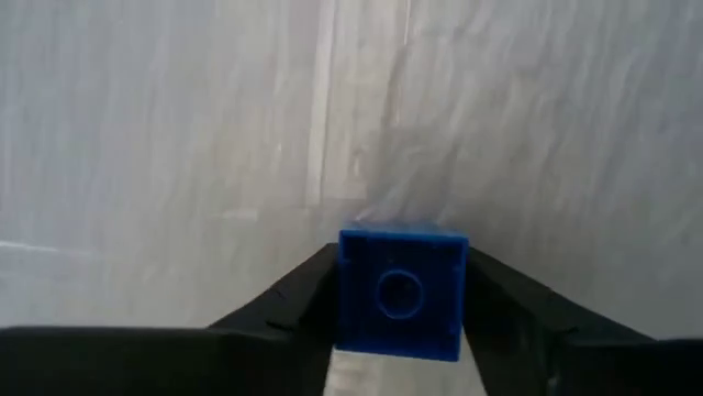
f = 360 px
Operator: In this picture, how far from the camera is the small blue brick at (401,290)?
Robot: 8.6 cm
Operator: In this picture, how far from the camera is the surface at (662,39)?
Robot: 9.6 cm
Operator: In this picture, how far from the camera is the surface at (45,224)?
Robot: 12.6 cm
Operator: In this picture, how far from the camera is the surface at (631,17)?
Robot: 9.6 cm
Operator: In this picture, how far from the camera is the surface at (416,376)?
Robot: 11.3 cm
